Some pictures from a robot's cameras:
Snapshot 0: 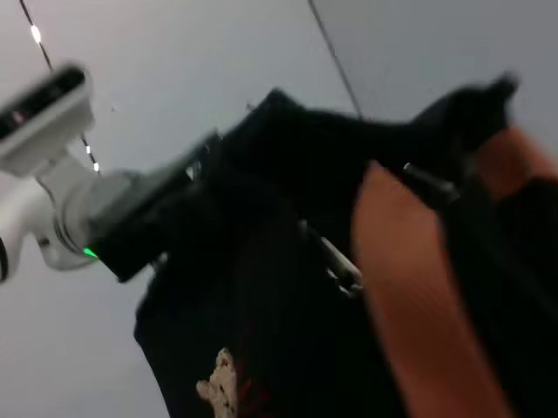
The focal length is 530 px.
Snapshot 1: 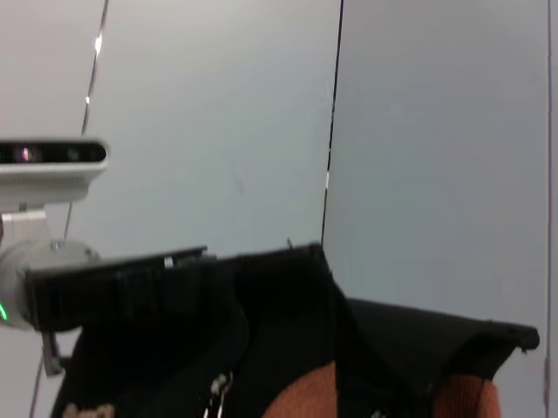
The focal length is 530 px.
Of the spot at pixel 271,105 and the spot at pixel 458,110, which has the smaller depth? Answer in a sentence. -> Out of the spot at pixel 271,105 and the spot at pixel 458,110, closest to the camera is the spot at pixel 458,110.
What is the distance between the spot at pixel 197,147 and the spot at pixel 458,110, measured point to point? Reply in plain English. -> Straight-line distance, the spot at pixel 197,147 to the spot at pixel 458,110: 13.7 inches.
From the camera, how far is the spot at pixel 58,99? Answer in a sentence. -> From the lens, the spot at pixel 58,99 is about 25.3 inches away.
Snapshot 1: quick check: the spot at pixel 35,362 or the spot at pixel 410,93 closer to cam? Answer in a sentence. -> Between the spot at pixel 410,93 and the spot at pixel 35,362, the nearer to the camera turns out to be the spot at pixel 35,362.
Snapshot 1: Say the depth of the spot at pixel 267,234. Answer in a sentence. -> The camera is separated from the spot at pixel 267,234 by 30.6 inches.
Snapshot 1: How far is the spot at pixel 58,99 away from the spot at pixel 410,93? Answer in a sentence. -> As the crow flies, the spot at pixel 58,99 to the spot at pixel 410,93 is 18.0 inches.
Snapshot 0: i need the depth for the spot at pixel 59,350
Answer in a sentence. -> Seen from the camera, the spot at pixel 59,350 lies at a depth of 24.4 inches.
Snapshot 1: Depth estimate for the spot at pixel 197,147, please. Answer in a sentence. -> The estimated depth of the spot at pixel 197,147 from the camera is 29.0 inches.
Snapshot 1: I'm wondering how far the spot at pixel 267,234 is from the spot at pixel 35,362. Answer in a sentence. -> From the spot at pixel 35,362 to the spot at pixel 267,234 it is 13.3 inches.
